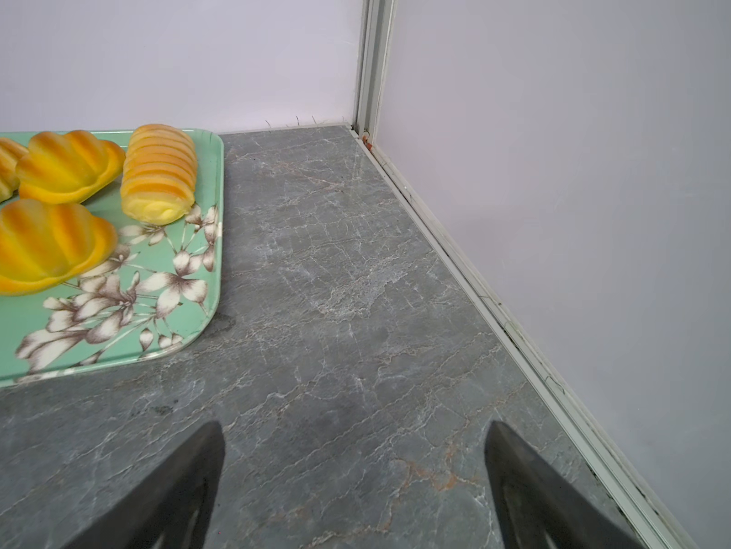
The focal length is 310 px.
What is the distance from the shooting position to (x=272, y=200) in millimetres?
352

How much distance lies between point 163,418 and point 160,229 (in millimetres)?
174

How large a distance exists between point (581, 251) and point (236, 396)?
283mm

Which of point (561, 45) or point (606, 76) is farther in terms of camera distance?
point (561, 45)

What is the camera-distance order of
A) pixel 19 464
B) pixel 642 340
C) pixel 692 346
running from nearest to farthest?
pixel 19 464, pixel 692 346, pixel 642 340

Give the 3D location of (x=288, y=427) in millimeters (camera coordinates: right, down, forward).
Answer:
(-52, 97, 210)

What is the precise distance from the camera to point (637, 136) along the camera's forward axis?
20.6 centimetres

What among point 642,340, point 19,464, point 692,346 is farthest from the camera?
point 642,340

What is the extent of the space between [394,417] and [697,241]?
213mm

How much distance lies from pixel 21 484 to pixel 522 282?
390 mm

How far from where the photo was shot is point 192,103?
1.369 ft

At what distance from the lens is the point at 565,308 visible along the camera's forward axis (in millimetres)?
273

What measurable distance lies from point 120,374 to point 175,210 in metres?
0.14

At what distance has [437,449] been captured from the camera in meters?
0.22

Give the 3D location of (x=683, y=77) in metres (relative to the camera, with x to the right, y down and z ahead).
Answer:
(0.184, -0.107, 0.182)

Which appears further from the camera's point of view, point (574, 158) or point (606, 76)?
point (574, 158)

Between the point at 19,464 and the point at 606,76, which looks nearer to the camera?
the point at 19,464

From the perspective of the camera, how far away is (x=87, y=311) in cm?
23.3

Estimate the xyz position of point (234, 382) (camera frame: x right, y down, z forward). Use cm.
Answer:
(-9.6, 7.3, 22.2)

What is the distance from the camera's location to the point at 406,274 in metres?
0.31

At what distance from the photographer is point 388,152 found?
49.5 cm

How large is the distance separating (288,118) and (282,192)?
7.48 inches

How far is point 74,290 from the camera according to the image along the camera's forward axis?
0.794ft
